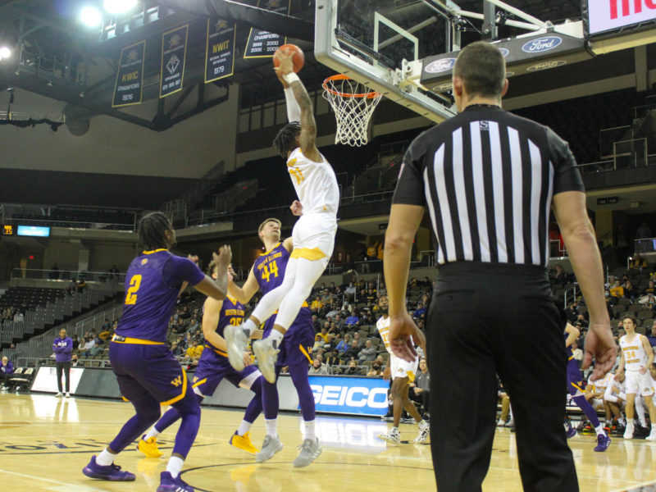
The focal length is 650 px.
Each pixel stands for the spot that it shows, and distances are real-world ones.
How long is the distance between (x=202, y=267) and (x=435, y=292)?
34293 mm

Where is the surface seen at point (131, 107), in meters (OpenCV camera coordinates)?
(-10.10, -7.10, 33.14)

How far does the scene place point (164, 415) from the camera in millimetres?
5982

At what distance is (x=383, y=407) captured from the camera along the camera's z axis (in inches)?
525

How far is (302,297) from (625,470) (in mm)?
3533

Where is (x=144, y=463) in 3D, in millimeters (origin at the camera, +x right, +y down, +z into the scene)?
(-1554, 1846, 5469)

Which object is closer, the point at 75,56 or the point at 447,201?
the point at 447,201

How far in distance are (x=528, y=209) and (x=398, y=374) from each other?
21.1ft

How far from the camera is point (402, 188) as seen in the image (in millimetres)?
2408

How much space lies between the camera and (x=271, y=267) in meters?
5.94

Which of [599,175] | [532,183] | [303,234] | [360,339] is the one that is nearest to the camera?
[532,183]

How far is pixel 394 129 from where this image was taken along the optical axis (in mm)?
30184

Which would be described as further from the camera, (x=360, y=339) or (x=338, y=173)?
(x=338, y=173)

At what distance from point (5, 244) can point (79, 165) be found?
22.8 feet

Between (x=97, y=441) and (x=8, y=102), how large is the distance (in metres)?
30.3

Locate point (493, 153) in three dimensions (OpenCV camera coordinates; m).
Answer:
(0.59, -0.33, 2.31)

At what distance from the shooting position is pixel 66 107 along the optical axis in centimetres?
3128

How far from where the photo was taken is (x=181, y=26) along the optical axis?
70.3 feet

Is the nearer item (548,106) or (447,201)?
(447,201)

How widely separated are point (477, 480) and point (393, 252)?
0.82 m

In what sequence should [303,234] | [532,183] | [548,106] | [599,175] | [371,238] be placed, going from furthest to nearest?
[371,238] → [548,106] → [599,175] → [303,234] → [532,183]

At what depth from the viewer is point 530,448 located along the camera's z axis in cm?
220

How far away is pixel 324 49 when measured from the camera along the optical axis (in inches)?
300
